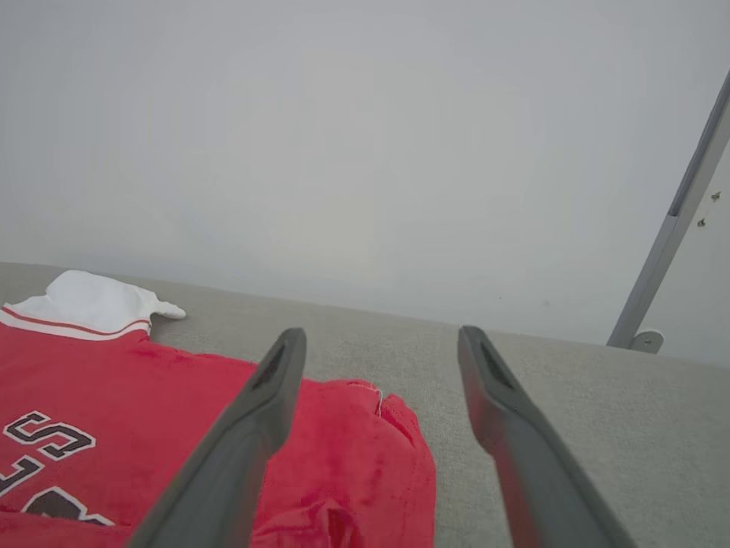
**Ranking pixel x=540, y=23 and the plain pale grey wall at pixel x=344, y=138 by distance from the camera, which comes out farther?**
the plain pale grey wall at pixel x=344, y=138

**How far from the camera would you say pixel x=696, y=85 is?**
37.9cm

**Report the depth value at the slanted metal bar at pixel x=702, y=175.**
45.7cm

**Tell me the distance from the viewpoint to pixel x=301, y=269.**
57.8cm

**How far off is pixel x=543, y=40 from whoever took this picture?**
38.1cm

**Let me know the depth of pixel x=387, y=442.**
23.5cm

